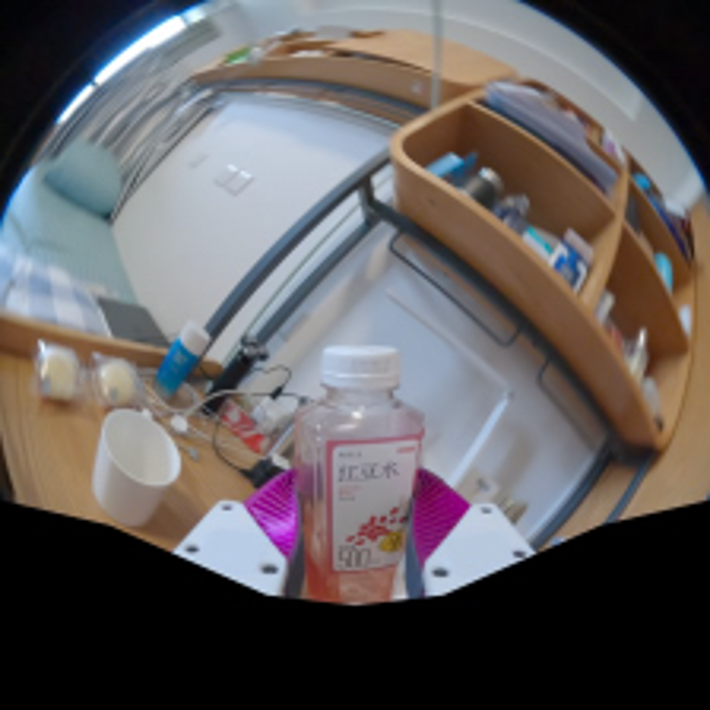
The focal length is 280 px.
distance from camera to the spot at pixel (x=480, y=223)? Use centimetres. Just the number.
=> 33.6
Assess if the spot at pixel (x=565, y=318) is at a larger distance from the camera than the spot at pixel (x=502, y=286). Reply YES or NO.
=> NO
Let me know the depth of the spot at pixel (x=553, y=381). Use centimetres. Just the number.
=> 49.9
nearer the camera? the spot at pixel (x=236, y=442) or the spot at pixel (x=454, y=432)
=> spot at pixel (x=236, y=442)
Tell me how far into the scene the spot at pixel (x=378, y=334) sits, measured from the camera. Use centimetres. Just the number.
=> 58.5
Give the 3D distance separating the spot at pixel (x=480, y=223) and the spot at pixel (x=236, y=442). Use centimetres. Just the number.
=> 51.3
